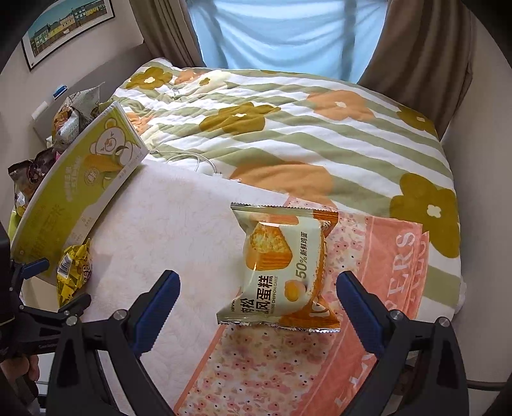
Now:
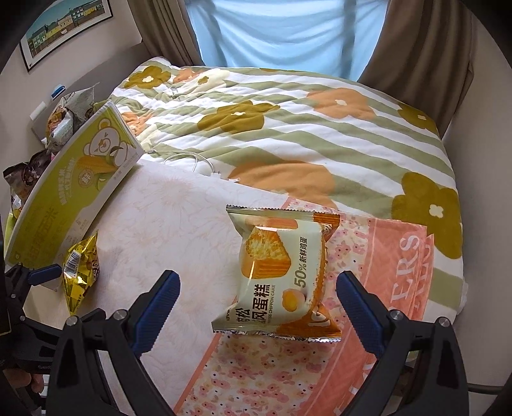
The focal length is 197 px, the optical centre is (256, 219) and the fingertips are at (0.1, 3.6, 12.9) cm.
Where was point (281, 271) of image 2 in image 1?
[283, 264]
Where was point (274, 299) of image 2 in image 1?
[277, 289]
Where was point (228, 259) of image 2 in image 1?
[231, 255]
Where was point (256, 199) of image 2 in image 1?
[258, 198]
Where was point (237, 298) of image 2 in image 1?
[242, 289]
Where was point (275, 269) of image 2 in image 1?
[277, 261]
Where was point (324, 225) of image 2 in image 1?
[323, 221]
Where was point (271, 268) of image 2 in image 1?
[274, 260]
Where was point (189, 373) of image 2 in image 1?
[193, 366]
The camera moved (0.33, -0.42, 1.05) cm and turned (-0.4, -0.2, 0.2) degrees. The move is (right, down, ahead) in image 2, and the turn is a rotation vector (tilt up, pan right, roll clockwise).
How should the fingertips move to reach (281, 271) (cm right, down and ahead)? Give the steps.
In image 1: (283, 264)
Lens distortion: small
With the camera's turn undone = (283, 264) rotated by (0.4, 0.2, -0.2) degrees = (284, 262)
Parallax in y = 262 - 271 = -9 px, too small to triangulate
Depth: about 13.5 cm
Right of the camera: about 1.8 cm
Down from the camera: about 3.7 cm
From the fingertips = (right, down, depth) - fingertips = (1.8, 3.7, 13.5) - (0.1, 3.6, 12.9) = (1.7, 0.1, 0.6) cm
If I closed now, would that point be between the fingertips? maybe
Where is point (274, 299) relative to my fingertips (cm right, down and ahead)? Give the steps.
In image 1: (277, 289)
Lens distortion: small
With the camera's turn undone = (277, 289) rotated by (0.4, 0.2, -0.2) degrees = (278, 287)
Parallax in y = 287 - 299 = -12 px
Pixels from centre = 287 - 219 = 68 px
Depth = (focal length * move down - pixels from centre * move ahead) / parallax = (197 * (-0.42) - 68 * 1.05) / (-12) = (-82.74 - 71.4) / (-12) = -154.14 / (-12) = 12.8 cm
Right of the camera: about 1.3 cm
Down from the camera: about 5.5 cm
From the fingertips = (right, down, depth) - fingertips = (1.3, 5.5, 12.8) - (0.1, 3.6, 12.9) = (1.2, 1.9, -0.1) cm
If I closed now, would that point be between the fingertips? maybe
